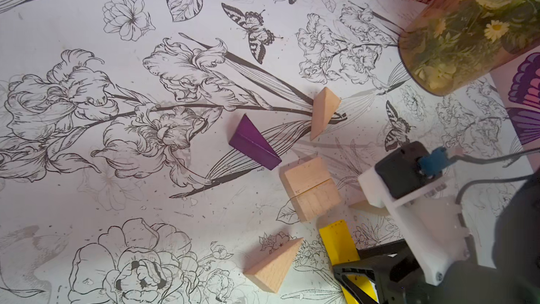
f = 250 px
1. If this image were projected onto a thin translucent screen, which side of the tan rectangular block near x=312, y=204 would the vase seem to be on, left or right, to someone standing behind the screen?
left
2. Which sits closer to the frame's right border: the tan rectangular block near x=312, y=204 or the vase?
the vase
3. Scanning this photo from bottom to top, which of the vase or the tan rectangular block near x=312, y=204 do you reach last?
the vase
4. Suppose both were swapped for identical balls at the same spots. Which ball would appear larger, the vase or the small tan block near x=266, y=273?
the small tan block
5. Suppose a person claims the small tan block near x=266, y=273 is farther from the lens than the vase. Is that person wrong or right?
wrong
6. If the gripper ignored the item closer to the image's top edge, which of the vase or the tan rectangular block near x=312, y=204 would it pick?
the tan rectangular block
